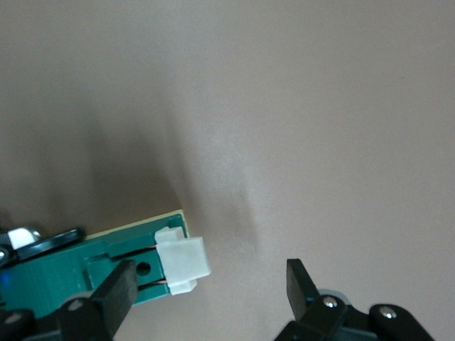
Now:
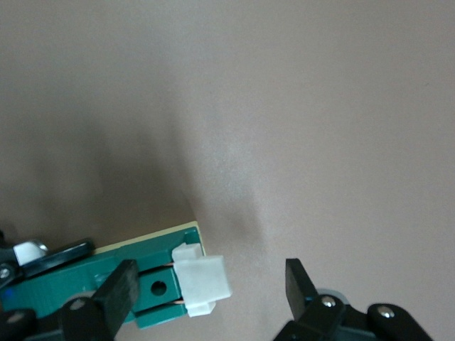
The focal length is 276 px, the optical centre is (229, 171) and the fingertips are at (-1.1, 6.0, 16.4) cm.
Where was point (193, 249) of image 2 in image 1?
[175, 232]
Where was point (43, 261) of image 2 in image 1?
[35, 245]
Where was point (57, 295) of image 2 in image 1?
[49, 277]
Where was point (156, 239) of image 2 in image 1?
[142, 225]
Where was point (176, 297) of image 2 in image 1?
[160, 277]
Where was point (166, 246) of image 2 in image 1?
[150, 230]
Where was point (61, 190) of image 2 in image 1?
[55, 182]
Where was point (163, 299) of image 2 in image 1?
[147, 279]
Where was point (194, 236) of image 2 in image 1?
[178, 221]
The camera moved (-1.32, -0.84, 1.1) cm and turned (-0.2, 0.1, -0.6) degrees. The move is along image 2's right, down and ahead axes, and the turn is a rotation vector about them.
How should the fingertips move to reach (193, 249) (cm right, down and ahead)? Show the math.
Match in image 1: (175, 232)
Lens distortion: small
Corrected for the turn = (175, 232) rotated by (0.2, -0.1, 0.6) degrees = (174, 230)
Disparity in x = 174 - 193 = -19 px
Pixels from centre = 174 - 229 = -55 px
Depth = (focal length * move right - pixels from centre * move ahead) / disparity = (276 * (-1.32) - (-55) * 1.1) / (-19) = (-364.32 - (-60.5)) / (-19) = -303.82 / (-19) = 16.0 cm
Right of the camera = (x - centre x) * depth / focal length = (193 - 229) * 16.0 / 276 = -2.1 cm
Down from the camera = (y - centre y) * depth / focal length = (249 - 171) * 16.0 / 276 = 4.5 cm
Offset = (right, down, depth) - fingertips = (-2.1, 4.5, 16.0) - (-1.1, 6.0, 16.4) = (-1.0, -1.5, -0.4) cm
If I closed now, would that point be between the fingertips? maybe
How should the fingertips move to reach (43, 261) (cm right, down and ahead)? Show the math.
Match in image 1: (35, 245)
Lens distortion: small
Corrected for the turn = (35, 245) rotated by (0.2, -0.1, 0.6) degrees = (34, 242)
Disparity in y = 242 - 261 = -19 px
Pixels from centre = 242 - 171 = 71 px
Depth = (focal length * move down - pixels from centre * move ahead) / disparity = (276 * (-0.84) - 71 * 1.1) / (-19) = (-231.84 - 78.1) / (-19) = -309.94 / (-19) = 16.3 cm
Right of the camera: about -11.2 cm
Down from the camera: about 5.4 cm
Offset = (right, down, depth) - fingertips = (-11.2, 5.4, 16.3) - (-1.1, 6.0, 16.4) = (-10.1, -0.6, -0.1) cm
If I closed now, would that point be between the fingertips? no
